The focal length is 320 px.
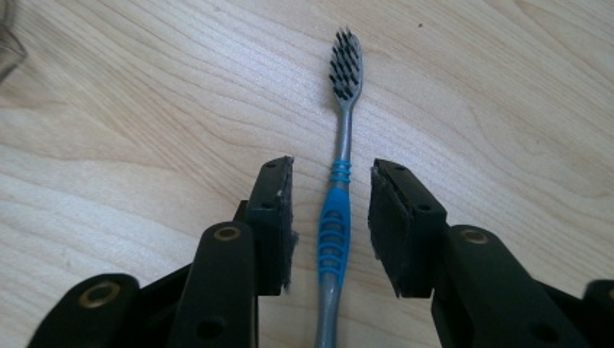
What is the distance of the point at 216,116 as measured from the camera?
0.138m

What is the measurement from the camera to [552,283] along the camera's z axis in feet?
0.460

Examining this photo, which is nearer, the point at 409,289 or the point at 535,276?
the point at 409,289

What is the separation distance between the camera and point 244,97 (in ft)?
0.459

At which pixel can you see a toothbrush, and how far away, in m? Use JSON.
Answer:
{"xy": [341, 196], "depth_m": 0.122}

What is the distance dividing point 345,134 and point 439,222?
0.070 m

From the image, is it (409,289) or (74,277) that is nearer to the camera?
(409,289)

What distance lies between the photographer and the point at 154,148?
0.441ft

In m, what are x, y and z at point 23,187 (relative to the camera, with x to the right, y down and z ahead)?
(-0.116, 0.006, 0.129)

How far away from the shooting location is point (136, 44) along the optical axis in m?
0.139

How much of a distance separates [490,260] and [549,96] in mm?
131

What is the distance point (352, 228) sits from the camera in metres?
0.136

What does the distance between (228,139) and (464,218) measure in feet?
0.362

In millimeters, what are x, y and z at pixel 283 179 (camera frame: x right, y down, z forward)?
(-7, 2, 91)

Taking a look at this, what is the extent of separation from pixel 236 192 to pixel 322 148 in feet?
0.137

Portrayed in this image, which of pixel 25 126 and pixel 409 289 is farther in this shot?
pixel 25 126

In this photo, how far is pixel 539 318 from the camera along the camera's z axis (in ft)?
0.163

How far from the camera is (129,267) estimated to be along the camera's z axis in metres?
0.128
